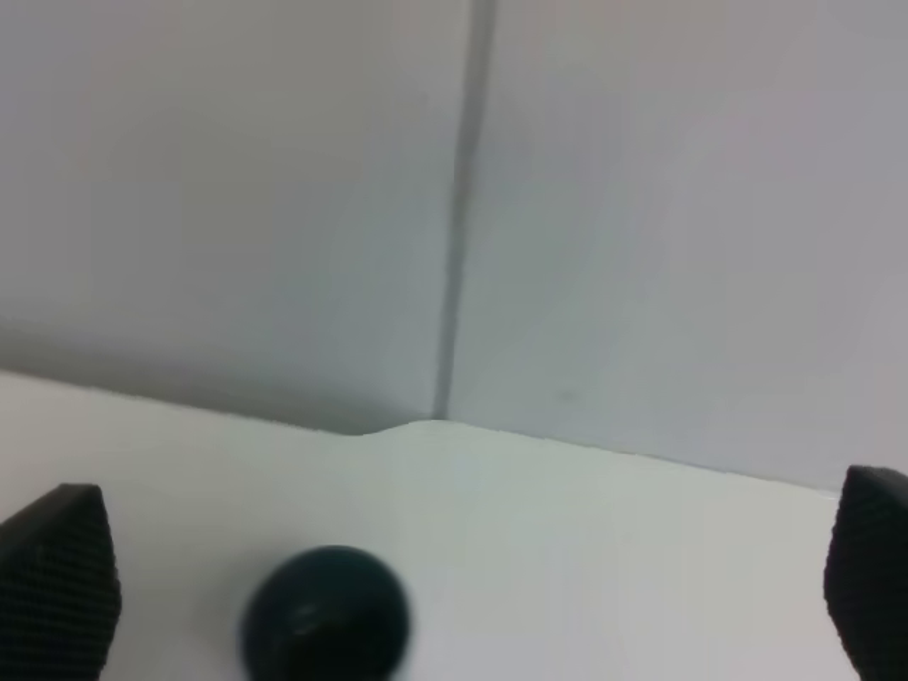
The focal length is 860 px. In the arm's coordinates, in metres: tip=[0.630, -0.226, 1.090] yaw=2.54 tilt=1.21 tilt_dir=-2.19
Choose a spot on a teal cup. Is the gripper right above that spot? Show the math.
Teal cup: pixel (325, 620)
Where the gripper would land: below the picture
Error right in the picture ≈ -0.039 m
Error up in the picture ≈ 0.126 m
Picture right, in the arm's axes = (cos(yaw), sin(yaw)) = (cos(2.54), sin(2.54)) = (-0.824, 0.566)
Picture up, in the arm's axes = (-sin(yaw), cos(yaw)) = (-0.566, -0.824)
Move = error right × picture right + error up × picture up = -0.039 × (-0.824, 0.566) + 0.126 × (-0.566, -0.824) = (-0.039, -0.126) m
Target = tip + move = (0.630, -0.226) + (-0.039, -0.126) = (0.591, -0.352) m
Length of the move = √((-0.039)² + (-0.126)²) = 0.132 m
Lined up (within 0.02 m)? 0.132 ≥ 0.02, so no
